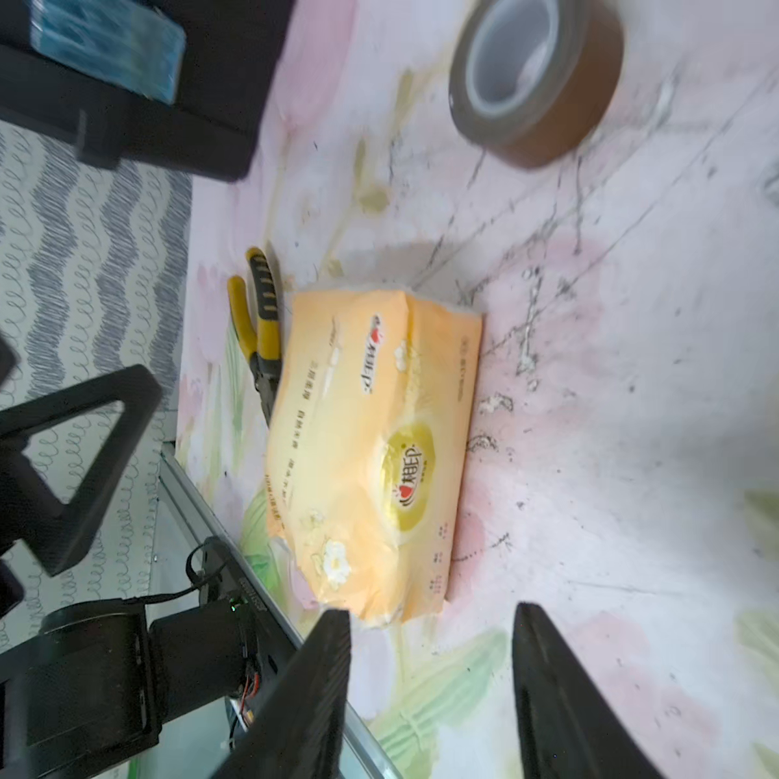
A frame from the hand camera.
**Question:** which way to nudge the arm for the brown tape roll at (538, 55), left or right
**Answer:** Right

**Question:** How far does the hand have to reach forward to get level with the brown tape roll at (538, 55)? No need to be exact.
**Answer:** 0.11 metres

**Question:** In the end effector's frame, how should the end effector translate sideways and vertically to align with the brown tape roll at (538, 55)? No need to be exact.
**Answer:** 0.03 metres to the right, then 0.11 metres up

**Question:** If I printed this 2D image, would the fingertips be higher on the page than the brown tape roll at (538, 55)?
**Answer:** No

